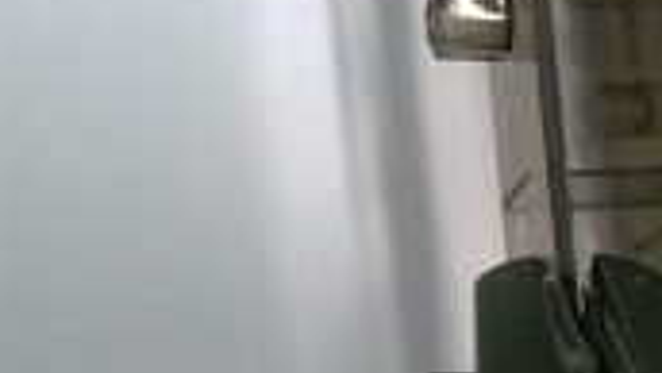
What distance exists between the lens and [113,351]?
158 mm

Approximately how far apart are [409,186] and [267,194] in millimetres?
27

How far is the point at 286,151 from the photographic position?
0.17 m

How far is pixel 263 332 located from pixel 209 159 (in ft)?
0.11

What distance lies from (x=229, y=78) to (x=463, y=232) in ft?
0.18

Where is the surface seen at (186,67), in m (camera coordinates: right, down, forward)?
(-0.027, -0.022, 0.173)

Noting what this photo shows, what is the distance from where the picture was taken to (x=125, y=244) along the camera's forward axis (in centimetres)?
16.4

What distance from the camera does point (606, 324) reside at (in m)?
0.09

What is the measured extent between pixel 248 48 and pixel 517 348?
0.352 ft

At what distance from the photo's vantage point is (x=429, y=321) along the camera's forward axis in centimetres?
15.9

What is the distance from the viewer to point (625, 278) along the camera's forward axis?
0.307ft

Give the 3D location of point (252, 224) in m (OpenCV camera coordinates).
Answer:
(-0.014, 0.008, 0.164)

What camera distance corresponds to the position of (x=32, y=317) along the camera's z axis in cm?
16.0

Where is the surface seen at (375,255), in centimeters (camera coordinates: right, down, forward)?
(0.9, 1.3, 16.2)

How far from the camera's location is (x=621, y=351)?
7.9cm

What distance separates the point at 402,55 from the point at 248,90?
0.102ft

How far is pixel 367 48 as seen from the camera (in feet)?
0.57

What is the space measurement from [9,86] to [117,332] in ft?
0.17
